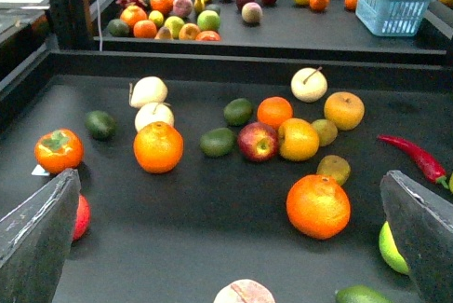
**Question:** need distance the red chilli seen at (416, 157) to the persimmon seen at (59, 150)
**Answer:** The distance is about 28.0 inches.

**Question:** Determine whether the red apple seen at (259, 141) is narrower than 6 inches.
**Answer:** Yes.

